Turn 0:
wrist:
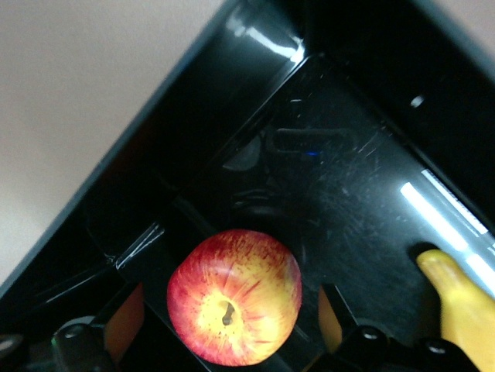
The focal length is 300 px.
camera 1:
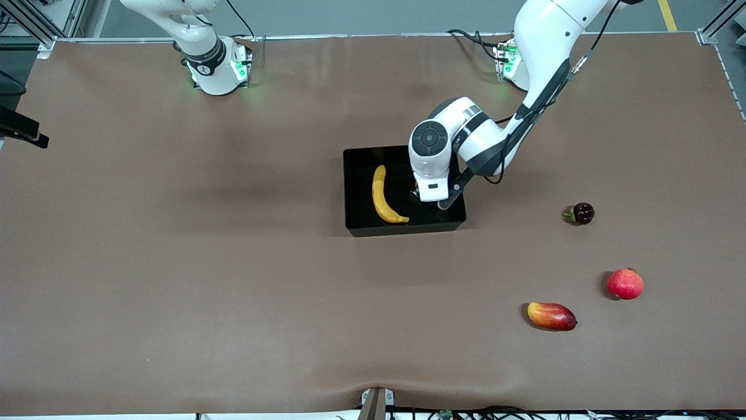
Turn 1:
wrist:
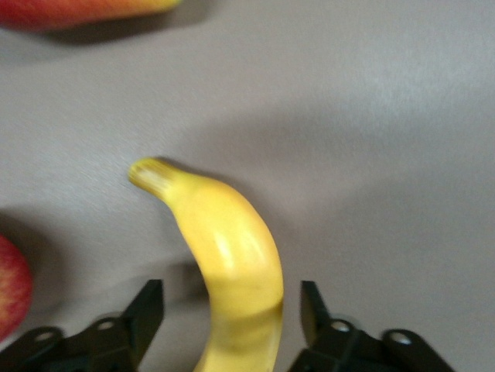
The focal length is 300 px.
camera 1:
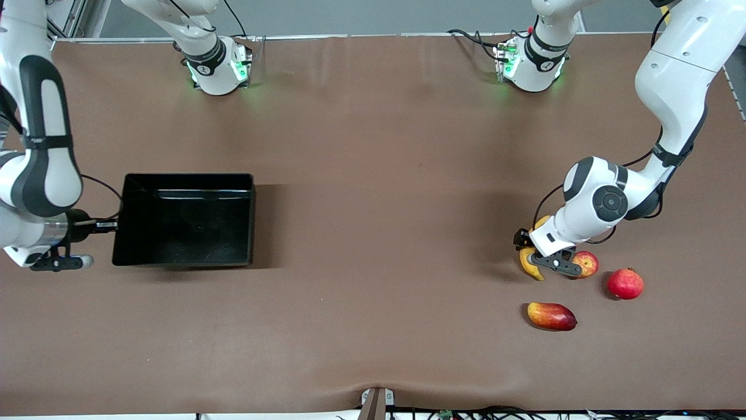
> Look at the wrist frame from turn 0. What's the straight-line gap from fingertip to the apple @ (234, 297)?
Roughly 0.024m.
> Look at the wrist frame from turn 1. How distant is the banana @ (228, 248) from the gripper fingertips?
Roughly 0.046m.
